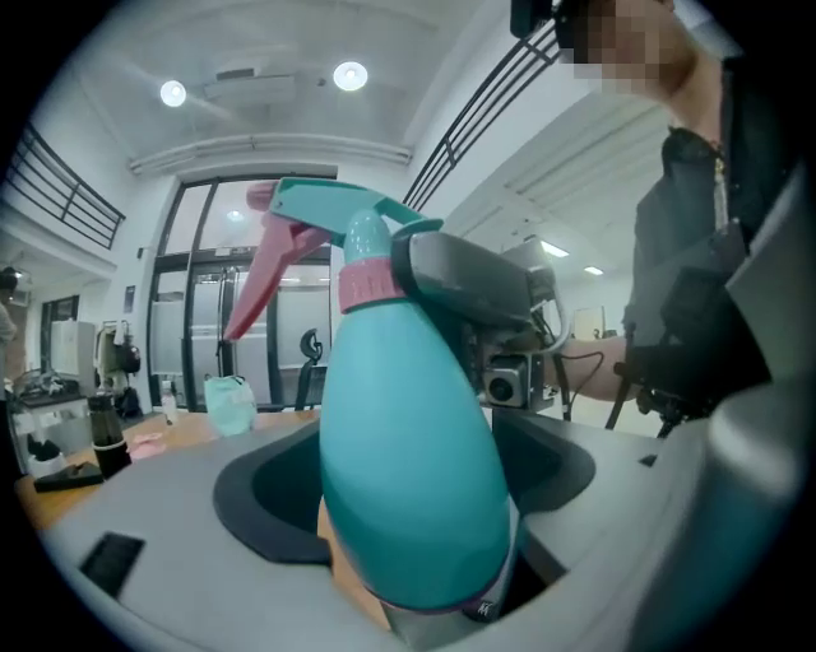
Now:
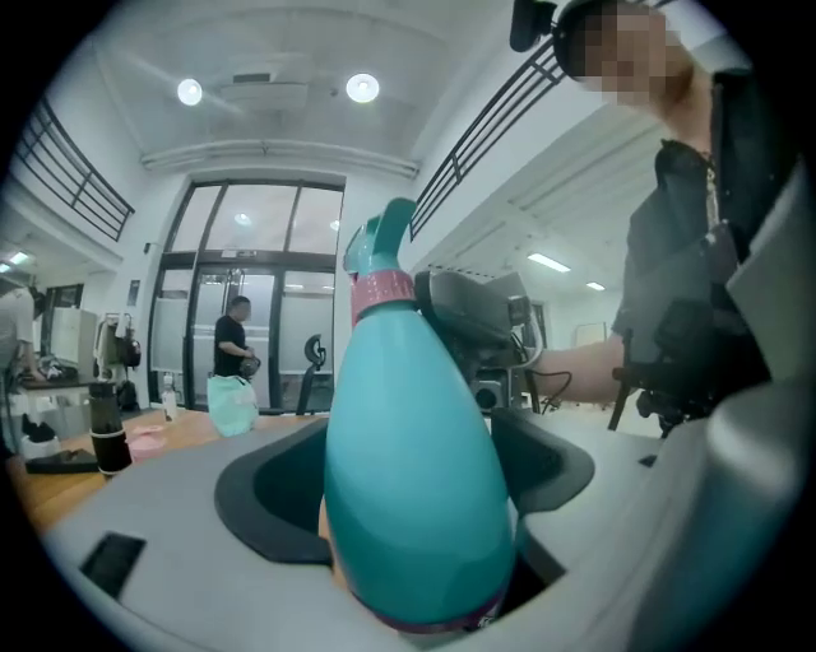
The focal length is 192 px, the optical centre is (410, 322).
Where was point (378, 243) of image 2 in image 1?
moved
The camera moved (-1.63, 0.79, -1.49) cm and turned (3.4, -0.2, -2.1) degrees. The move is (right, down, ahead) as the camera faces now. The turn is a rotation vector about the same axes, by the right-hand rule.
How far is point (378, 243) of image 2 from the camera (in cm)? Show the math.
In image 1: it moved, so can't triangulate
Estimated depth ≈ 10.3 cm
